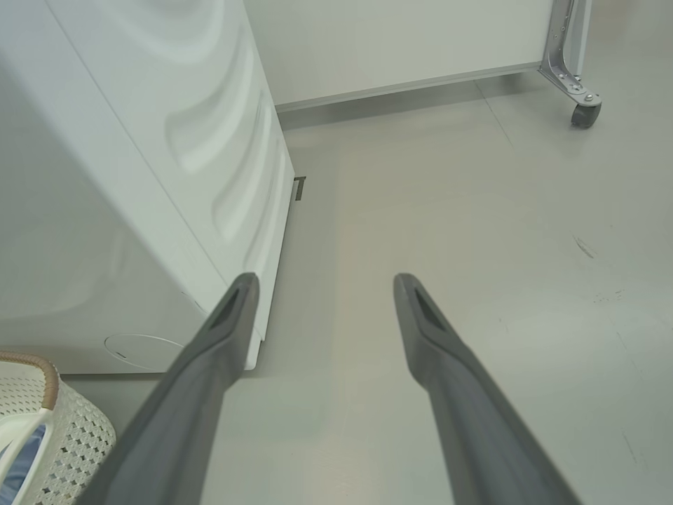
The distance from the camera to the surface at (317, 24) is 0.826 metres.
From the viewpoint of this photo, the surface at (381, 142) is 0.901 metres away.
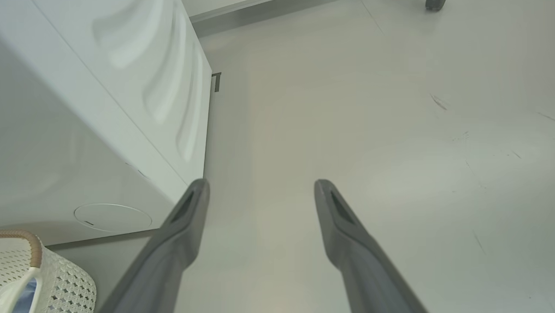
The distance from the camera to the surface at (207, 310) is 0.382 metres.
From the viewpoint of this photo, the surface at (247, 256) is 0.430 metres away.
